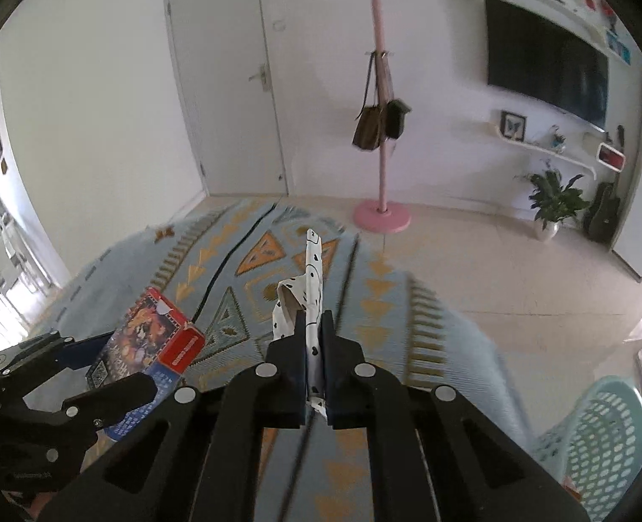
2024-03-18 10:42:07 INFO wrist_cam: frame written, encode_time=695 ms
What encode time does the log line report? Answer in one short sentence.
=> The log line reports an encode time of 695 ms.
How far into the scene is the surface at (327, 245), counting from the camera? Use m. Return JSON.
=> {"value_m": 0.26}
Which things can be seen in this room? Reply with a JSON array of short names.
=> ["patterned blanket", "colourful packet", "coat stand", "hanging bags", "door", "television", "wall shelf", "picture frame", "potted plant", "perforated basket"]
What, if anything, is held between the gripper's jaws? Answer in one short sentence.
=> The gripper is holding a piece of white fabric with small dark marks.
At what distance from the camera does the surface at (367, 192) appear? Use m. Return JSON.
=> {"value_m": 1.72}
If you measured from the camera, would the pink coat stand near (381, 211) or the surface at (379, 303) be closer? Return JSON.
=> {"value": "surface at (379, 303)"}
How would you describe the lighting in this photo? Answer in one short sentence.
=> The room is lit brightly enough to see clearly, with especially bright light at the left edge.
